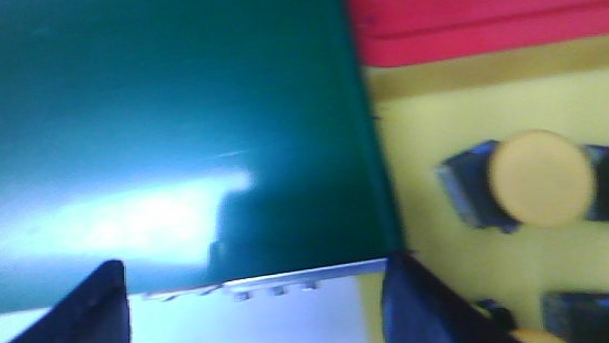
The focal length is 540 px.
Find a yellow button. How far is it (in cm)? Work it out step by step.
Position in the image: (541, 175)
Edge pixels: (489, 178), (594, 178)
Size in the image = 594 - 489 = 105 px
Actual size ≈ 3.9 cm
Distance = focal length · actual size / size in the image = 540 · 3.9 / 105 = 20.1 cm
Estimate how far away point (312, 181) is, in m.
0.221
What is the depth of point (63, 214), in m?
0.222
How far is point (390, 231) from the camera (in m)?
0.218
